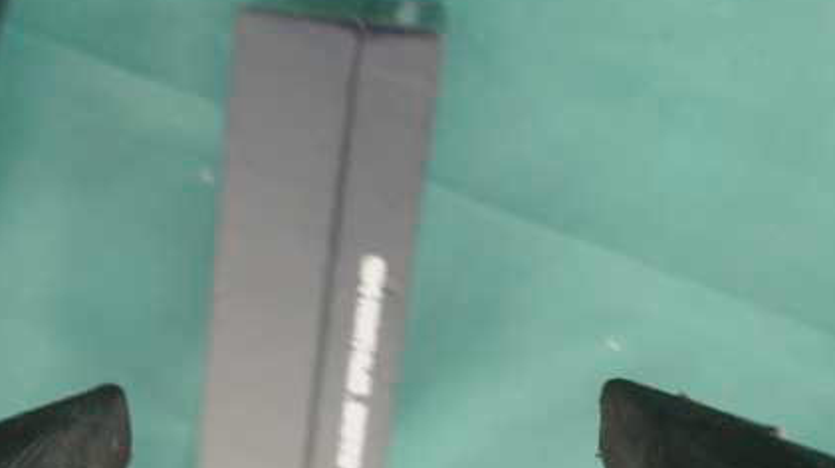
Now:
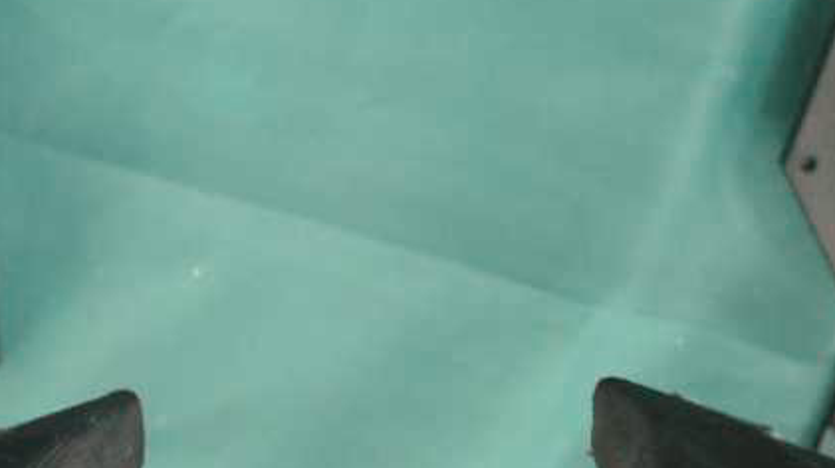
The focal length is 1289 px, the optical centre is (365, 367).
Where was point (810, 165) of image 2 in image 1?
out of view
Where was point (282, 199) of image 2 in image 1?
[717, 279]
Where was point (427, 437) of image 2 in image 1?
out of view
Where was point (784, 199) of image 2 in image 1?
out of view
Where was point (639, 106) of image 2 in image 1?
out of view
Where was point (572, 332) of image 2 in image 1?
out of view
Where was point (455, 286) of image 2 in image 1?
out of view
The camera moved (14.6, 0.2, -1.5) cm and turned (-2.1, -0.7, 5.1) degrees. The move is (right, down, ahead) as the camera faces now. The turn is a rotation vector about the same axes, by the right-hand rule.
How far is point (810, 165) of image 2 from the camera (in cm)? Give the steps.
Match in image 1: out of view, so can't triangulate
Depth ≈ 41.0 cm
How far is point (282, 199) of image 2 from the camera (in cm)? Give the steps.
Match in image 1: (717, 279)
Lens distortion: small
Corrected for the turn = (717, 279) rotated by (2.1, 0.7, -5.1) degrees = (724, 199)
Disparity in x = 724 - 282 = 442 px
Pixels from centre = 724 - 365 = 359 px
Depth = (focal length * move right - pixels from centre * move ahead) / disparity = (1289 * 14.6 - 359 * (-1.5)) / 442 = (18819.4 - (-538.5)) / 442 = 19357.9 / 442 = 43.8 cm
